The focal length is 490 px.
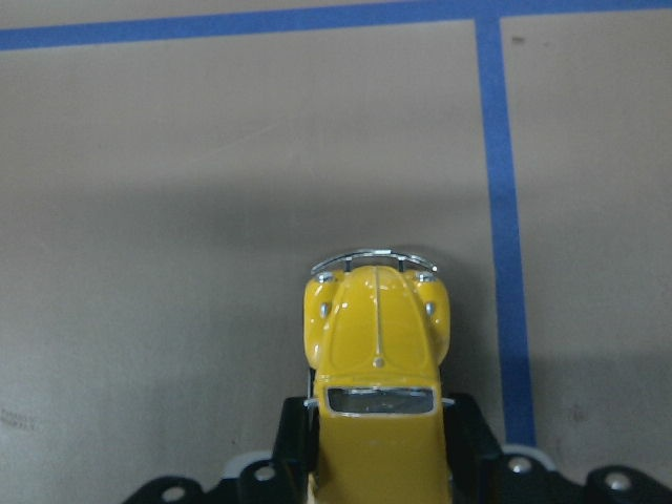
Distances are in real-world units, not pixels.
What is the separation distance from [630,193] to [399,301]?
0.105 meters

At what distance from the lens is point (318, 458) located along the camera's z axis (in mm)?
135

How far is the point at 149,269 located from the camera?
0.622ft

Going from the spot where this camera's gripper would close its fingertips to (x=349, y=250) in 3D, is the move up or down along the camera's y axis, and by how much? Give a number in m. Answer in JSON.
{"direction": "up", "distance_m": 0.059}

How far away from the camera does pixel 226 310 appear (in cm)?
18.5

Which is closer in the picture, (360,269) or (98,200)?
(360,269)

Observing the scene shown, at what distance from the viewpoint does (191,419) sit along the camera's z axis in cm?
17.9

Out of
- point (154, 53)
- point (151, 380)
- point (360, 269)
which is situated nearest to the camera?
point (360, 269)

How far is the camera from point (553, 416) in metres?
0.173

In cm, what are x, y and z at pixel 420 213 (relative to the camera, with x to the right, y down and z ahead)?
(3.1, -1.6, 18.8)

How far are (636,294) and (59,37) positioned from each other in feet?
0.838

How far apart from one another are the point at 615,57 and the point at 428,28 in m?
0.075

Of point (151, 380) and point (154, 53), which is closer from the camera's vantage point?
point (151, 380)

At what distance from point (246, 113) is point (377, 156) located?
0.056 meters

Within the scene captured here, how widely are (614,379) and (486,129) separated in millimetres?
104

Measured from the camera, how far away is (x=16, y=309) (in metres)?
0.190

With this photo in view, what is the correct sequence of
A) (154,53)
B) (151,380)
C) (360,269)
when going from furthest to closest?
(154,53)
(151,380)
(360,269)

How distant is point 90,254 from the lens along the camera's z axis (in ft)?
0.629

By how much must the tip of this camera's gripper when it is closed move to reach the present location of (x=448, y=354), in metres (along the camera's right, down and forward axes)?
(0.028, -0.021, 0.018)

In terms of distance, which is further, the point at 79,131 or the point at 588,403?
the point at 79,131

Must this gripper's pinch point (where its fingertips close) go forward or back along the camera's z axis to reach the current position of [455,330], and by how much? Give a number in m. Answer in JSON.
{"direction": "forward", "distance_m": 0.019}

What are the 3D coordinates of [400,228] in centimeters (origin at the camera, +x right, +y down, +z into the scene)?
(2.4, -1.0, 18.7)

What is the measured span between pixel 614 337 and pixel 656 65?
0.360 feet

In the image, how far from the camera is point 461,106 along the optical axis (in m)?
0.194

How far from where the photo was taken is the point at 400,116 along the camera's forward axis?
0.195 metres

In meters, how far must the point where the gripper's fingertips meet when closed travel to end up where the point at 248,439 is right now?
0.049

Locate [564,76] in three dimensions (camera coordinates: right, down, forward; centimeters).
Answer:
(9.0, -7.1, 19.4)
